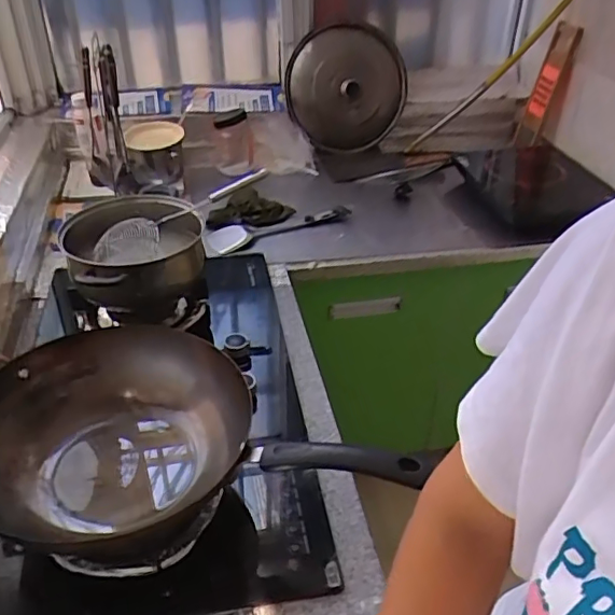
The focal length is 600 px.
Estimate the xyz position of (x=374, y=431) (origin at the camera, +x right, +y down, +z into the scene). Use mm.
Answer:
(171, 318, 1543)

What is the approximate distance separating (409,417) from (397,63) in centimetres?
92.6

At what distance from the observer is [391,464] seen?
596 mm

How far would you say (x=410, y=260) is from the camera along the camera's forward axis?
4.085 feet

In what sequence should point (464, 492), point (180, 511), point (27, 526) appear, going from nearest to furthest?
point (464, 492) → point (27, 526) → point (180, 511)

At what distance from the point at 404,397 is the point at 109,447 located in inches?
35.44

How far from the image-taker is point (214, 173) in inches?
60.38

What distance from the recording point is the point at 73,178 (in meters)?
1.450

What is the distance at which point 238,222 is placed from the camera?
130.1 centimetres

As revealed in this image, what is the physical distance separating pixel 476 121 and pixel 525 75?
191mm

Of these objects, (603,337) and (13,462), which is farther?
(13,462)

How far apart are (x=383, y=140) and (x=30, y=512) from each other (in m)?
1.288

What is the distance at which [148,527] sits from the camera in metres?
0.662

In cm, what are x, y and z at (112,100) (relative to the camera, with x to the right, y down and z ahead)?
(-39.6, -42.0, 122.0)

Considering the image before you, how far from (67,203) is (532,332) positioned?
1307 millimetres

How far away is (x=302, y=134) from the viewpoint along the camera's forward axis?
5.068 feet

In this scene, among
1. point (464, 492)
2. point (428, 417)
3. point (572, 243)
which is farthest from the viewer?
point (428, 417)

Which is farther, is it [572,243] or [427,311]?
[427,311]

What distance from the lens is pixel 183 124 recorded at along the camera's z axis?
1.475m

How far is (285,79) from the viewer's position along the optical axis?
1.480 metres

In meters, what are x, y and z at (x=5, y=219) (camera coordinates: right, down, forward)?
(-0.548, -0.160, 1.092)

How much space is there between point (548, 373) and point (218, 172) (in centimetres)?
132.4
